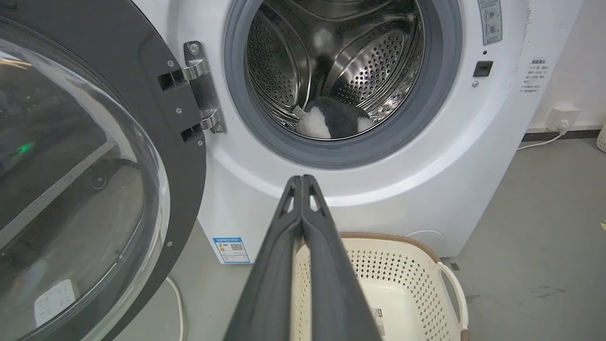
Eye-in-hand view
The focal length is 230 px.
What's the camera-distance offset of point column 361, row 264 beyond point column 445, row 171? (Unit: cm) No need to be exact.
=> 14 cm
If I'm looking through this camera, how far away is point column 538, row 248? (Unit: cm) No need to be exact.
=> 58 cm
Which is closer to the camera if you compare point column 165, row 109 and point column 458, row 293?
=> point column 165, row 109
